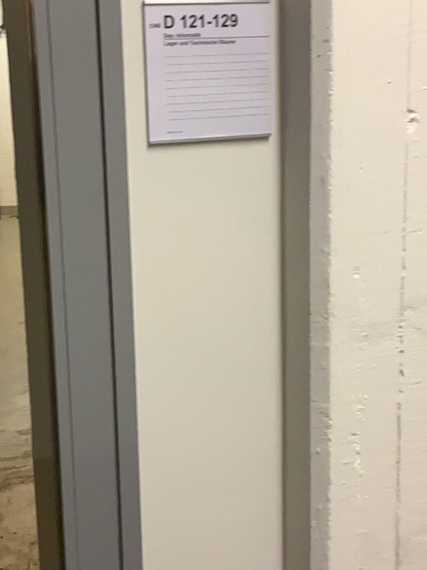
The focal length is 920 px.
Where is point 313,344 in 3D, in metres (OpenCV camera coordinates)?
(0.16, 0.10, 1.51)

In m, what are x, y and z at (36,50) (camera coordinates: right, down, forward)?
(-0.29, -0.39, 1.50)

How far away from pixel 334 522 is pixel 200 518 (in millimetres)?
232

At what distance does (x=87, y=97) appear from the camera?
136 centimetres

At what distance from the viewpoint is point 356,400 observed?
60.8 inches

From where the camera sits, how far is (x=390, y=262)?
1511 mm

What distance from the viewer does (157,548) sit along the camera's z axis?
1.61 meters

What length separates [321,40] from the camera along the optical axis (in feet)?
4.54

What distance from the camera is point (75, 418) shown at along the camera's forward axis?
1485 mm

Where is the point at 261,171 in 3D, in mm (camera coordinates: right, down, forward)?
(79, -188, 1516)

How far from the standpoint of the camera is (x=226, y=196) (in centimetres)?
150

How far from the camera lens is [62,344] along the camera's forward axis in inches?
57.3

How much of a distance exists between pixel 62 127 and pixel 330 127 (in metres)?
0.41

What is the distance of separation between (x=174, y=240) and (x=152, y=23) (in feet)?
1.12

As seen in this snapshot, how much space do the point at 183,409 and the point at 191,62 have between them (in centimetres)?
57

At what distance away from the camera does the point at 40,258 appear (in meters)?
1.91
